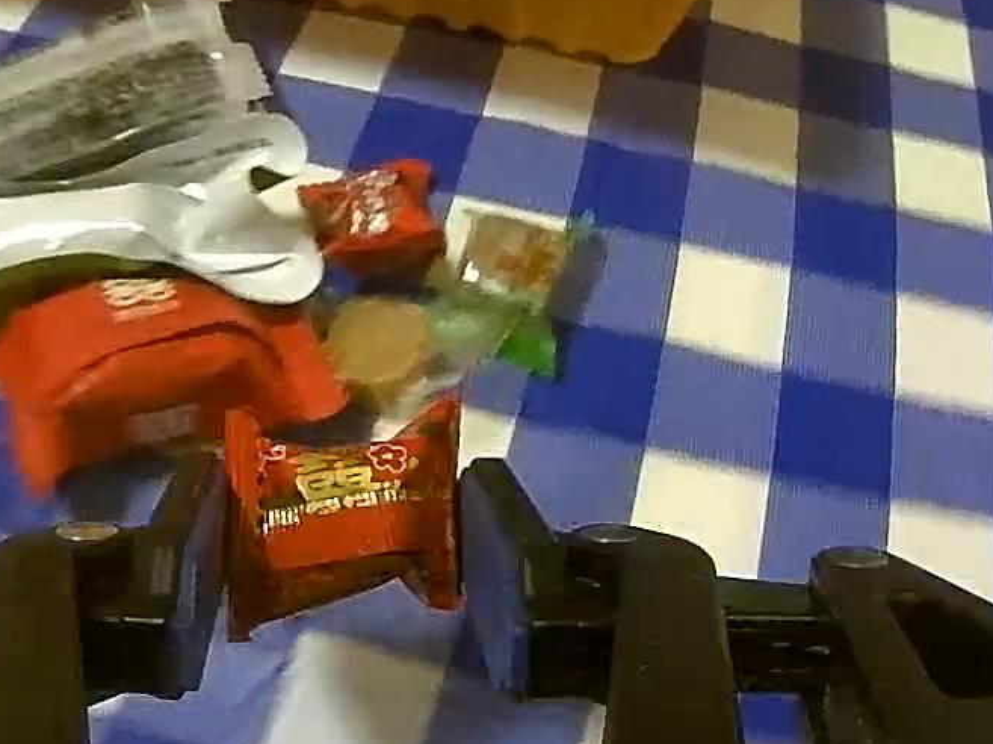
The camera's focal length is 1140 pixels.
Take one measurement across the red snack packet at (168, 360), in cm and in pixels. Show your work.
Actual span ≈ 6.4 cm
Opposite edges: (6, 403), (309, 323)
Span in pixels = √((309 − 6)² + (403 − 323)²) = 313 px
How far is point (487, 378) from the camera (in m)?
0.237
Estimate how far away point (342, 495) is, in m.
0.137
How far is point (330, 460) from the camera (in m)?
0.141
